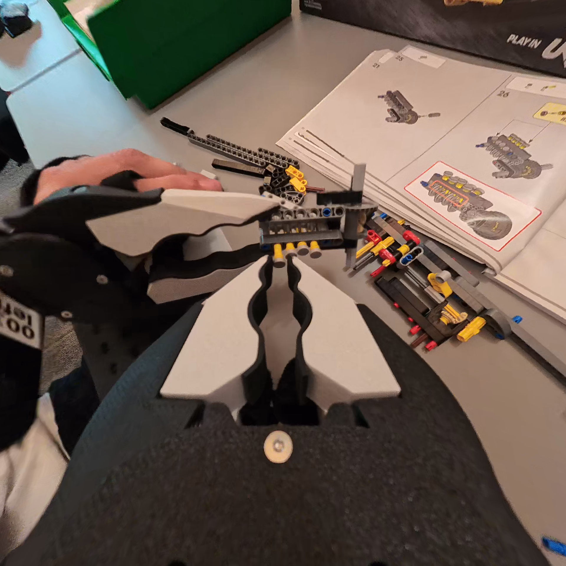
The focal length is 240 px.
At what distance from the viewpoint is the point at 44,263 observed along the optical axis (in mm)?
128

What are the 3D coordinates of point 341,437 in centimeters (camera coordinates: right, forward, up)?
(1.2, 5.1, -3.3)

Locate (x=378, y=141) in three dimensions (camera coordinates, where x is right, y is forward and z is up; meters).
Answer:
(0.106, 0.263, 0.157)

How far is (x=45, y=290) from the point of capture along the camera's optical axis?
0.140m

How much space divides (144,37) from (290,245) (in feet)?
1.086

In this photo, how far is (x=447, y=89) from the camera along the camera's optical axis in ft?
0.881

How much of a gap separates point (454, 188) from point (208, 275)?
9.45 inches

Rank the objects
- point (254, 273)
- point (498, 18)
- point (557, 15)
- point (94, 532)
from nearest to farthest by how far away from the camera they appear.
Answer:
point (94, 532) < point (254, 273) < point (557, 15) < point (498, 18)

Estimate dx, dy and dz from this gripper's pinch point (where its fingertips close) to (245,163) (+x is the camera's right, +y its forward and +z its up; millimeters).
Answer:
(-44, 132, 128)

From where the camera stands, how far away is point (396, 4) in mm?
289

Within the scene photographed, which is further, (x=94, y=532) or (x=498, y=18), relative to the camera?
(x=498, y=18)

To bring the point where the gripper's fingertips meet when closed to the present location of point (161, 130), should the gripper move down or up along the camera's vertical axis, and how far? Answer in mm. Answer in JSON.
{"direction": "up", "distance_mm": 195}

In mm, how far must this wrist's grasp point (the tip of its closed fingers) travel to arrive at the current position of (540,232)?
233

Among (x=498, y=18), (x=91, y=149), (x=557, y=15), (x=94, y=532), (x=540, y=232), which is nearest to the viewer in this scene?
(x=94, y=532)

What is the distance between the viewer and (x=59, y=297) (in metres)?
0.144

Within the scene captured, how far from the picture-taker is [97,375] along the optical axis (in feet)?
0.682

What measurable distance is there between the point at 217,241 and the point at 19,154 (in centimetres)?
117.4

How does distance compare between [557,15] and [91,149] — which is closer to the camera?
[557,15]

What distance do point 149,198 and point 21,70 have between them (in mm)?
607

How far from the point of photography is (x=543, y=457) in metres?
0.163

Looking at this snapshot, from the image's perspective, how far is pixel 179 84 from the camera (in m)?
0.337

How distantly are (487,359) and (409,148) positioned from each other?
215 mm

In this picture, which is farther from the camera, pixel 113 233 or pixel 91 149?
pixel 91 149

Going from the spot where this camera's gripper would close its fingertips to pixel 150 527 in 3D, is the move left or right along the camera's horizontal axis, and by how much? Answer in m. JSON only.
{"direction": "left", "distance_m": 0.021}

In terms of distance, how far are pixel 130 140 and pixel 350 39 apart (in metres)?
0.333

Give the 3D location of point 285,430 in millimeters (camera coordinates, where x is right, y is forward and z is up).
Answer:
(0, 52, -33)

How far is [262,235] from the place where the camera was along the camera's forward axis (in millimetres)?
158
